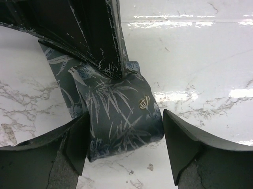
distance from camera to the roll near (x=119, y=106)? No need to be exact.
Answer: Maybe 0.13m.
Seen from the camera, which is farther off, the spot at (x=81, y=132) or the spot at (x=195, y=163)?
Answer: Probably the spot at (x=81, y=132).
Does the spot at (x=165, y=127) appear deeper in the image than the spot at (x=70, y=11)?
Answer: yes
Is the spot at (x=208, y=99) less than 0.3m away from where the picture was taken?
Answer: yes
From where this photo was taken, how far away is the spot at (x=192, y=12)? No need to be exact.
Answer: I'd estimate 0.15m.
Say the depth of the spot at (x=163, y=58). No need to be exact.
Answer: It's about 0.16m away.
